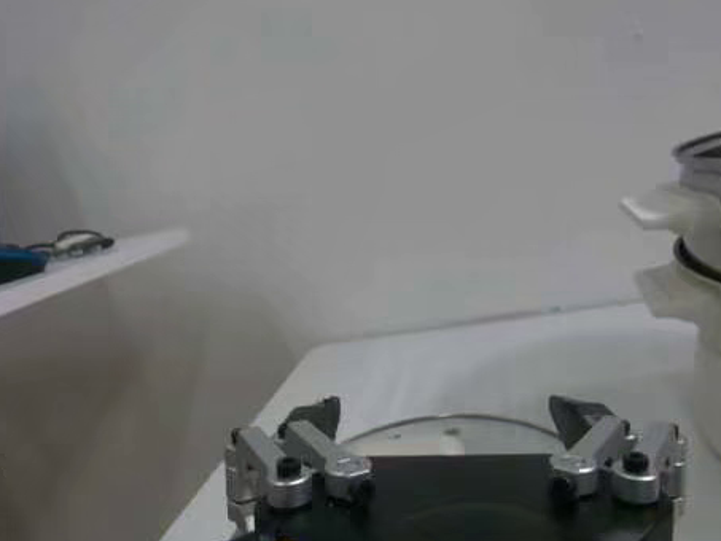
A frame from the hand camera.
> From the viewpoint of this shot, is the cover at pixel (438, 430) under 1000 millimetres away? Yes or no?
yes
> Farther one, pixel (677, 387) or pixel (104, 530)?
pixel (104, 530)
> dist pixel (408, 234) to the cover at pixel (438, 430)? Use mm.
304 millimetres
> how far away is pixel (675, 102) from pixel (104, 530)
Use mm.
1130 millimetres
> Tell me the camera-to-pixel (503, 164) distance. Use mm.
649 millimetres
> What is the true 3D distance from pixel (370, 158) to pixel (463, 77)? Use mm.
155 millimetres
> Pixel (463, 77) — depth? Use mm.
635 millimetres
